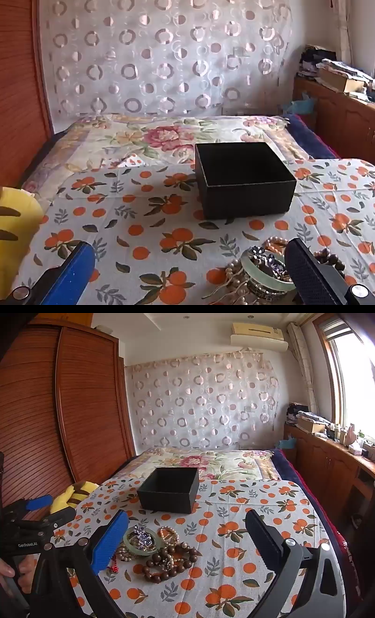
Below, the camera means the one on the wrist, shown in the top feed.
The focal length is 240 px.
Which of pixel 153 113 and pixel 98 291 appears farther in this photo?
pixel 153 113

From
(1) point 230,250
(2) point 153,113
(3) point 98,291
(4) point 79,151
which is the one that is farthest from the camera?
(2) point 153,113

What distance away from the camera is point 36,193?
68.6 cm

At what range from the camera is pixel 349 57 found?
1.721m

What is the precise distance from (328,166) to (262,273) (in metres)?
0.347

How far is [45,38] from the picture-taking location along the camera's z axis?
174.7 centimetres

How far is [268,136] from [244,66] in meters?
1.100

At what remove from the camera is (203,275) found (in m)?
0.235

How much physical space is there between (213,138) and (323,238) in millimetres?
980

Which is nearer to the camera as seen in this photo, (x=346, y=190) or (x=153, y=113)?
(x=346, y=190)

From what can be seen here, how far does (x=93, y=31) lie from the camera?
1815 millimetres

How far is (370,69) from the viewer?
5.030 feet

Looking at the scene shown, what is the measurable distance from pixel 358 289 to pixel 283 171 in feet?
0.956

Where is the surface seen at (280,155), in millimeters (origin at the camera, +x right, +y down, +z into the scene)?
(444, 9, 1071)

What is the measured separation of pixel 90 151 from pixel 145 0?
1511mm

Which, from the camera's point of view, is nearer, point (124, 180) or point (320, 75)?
point (124, 180)

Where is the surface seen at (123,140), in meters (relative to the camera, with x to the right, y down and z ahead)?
(-0.336, -0.064, 1.217)

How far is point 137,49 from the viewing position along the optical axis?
6.379ft

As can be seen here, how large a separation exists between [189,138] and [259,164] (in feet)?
2.746

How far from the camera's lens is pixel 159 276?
0.233 metres

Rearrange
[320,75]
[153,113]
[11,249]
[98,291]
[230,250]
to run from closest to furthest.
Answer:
[98,291], [230,250], [11,249], [320,75], [153,113]

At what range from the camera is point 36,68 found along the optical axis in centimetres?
102.7

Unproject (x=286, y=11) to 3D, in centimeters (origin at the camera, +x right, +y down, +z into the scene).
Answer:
(94.2, -139.4, 186.3)
